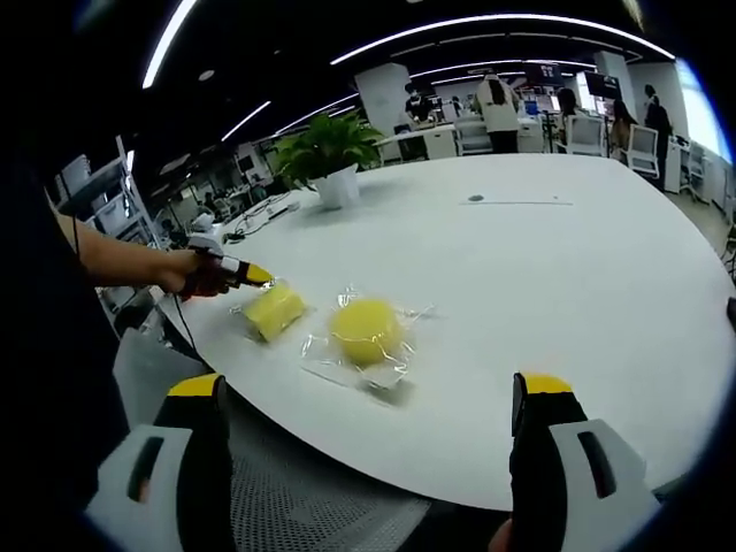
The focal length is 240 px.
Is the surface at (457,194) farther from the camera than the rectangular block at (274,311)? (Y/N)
Y

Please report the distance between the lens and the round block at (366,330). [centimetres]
26.3 centimetres

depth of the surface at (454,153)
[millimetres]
2798 millimetres

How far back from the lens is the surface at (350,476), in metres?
0.166 metres

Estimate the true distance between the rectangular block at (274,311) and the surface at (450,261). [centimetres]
29.1 centimetres

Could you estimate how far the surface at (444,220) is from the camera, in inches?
20.3 inches

